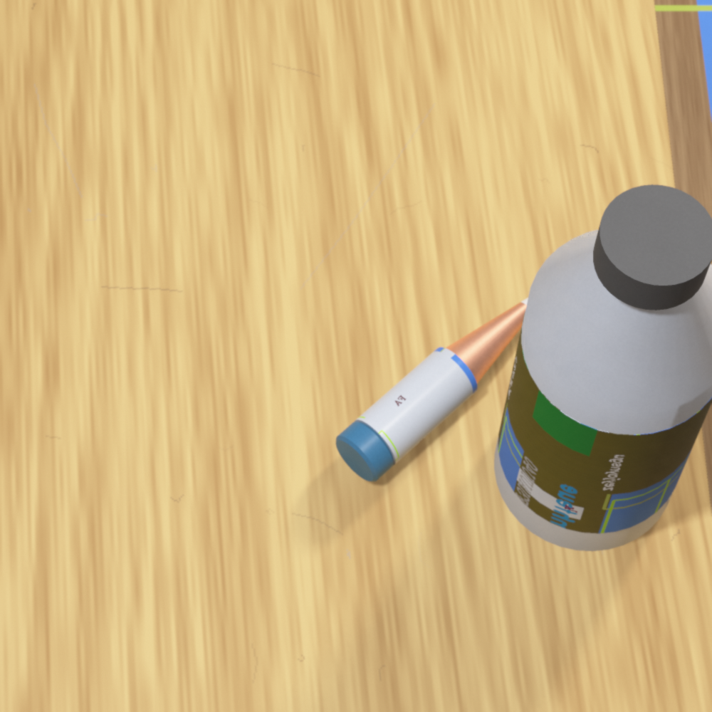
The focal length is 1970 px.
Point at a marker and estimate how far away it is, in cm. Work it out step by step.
Position in the image: (425, 397)
Opposite edges: (420, 362), (459, 406)
Apparent size = sqrt((459 - 420)**2 + (406 - 362)**2) = 59 px
True size ~ 1.9 cm
Distance = focal length * true size / apparent size = 1970 * 1.9 / 59 = 63.4 cm
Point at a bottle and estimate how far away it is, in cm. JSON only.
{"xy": [611, 374], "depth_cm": 52.5}
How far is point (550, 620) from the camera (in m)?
0.610
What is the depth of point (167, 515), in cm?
62.2
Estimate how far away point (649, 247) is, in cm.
50.2
